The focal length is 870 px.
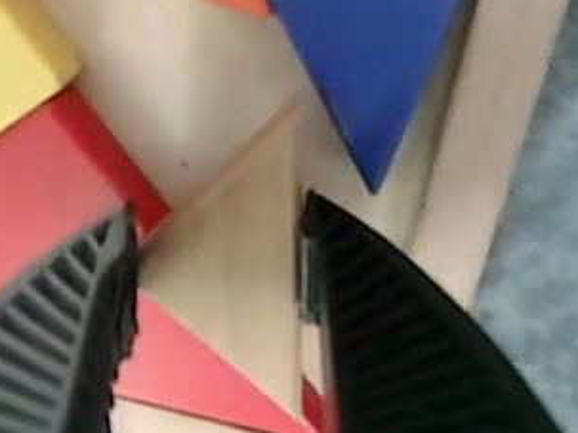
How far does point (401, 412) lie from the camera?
9.1cm

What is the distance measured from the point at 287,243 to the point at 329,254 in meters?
0.013

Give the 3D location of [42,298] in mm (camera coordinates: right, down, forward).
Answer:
(-30, 10, 105)

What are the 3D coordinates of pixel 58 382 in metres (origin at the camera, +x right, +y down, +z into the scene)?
(-0.025, 0.018, 0.094)

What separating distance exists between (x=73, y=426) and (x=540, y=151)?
7.0 centimetres

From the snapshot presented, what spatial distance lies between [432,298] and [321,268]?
16 mm

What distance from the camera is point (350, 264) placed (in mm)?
112

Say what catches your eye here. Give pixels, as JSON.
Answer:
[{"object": "pale wooden triangle", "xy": [235, 281]}]

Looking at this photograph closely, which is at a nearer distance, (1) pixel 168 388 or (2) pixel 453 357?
(2) pixel 453 357

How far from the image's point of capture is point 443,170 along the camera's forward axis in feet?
0.405

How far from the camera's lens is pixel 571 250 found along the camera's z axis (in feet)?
0.415

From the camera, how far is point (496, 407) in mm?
92

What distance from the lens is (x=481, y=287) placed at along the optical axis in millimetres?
132

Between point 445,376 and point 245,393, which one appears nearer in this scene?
point 445,376

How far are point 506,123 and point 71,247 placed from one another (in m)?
0.061

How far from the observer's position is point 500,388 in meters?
0.094

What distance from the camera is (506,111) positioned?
117 millimetres
